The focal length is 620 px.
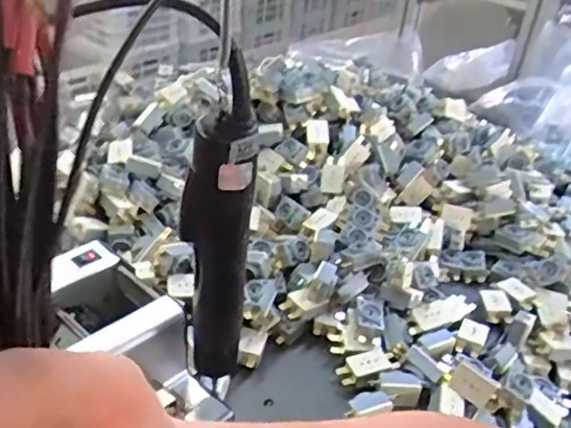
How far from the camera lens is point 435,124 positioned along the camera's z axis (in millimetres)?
867

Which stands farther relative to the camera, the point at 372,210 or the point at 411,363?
the point at 372,210

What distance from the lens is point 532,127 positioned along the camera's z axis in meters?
1.09

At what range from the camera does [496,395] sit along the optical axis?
59.6 cm

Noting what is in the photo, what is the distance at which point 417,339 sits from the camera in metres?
0.64

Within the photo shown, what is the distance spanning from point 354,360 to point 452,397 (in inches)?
3.74

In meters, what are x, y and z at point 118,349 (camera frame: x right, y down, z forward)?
(-0.120, 0.097, 0.446)

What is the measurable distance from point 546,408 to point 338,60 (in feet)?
2.68

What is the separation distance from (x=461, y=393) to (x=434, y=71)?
86.6cm

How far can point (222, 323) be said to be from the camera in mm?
427

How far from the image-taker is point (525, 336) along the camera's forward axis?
2.233 feet

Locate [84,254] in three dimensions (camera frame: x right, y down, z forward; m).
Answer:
(-0.163, 0.033, 0.502)

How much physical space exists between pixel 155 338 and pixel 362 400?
20.3 centimetres

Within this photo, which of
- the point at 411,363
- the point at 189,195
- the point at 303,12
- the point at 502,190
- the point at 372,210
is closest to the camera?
the point at 189,195

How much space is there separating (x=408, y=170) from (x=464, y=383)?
30.4 cm

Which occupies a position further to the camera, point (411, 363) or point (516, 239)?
point (516, 239)

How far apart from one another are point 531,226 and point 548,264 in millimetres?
68

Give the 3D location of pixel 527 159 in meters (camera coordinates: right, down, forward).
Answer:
(0.354, -0.080, 0.922)

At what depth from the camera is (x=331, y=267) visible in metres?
0.65

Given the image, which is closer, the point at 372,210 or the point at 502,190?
the point at 372,210

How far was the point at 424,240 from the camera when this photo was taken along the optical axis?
74.5cm

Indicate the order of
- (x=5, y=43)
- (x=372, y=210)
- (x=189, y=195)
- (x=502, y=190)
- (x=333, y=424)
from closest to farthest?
(x=5, y=43) → (x=333, y=424) → (x=189, y=195) → (x=372, y=210) → (x=502, y=190)

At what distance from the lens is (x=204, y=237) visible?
1.292ft
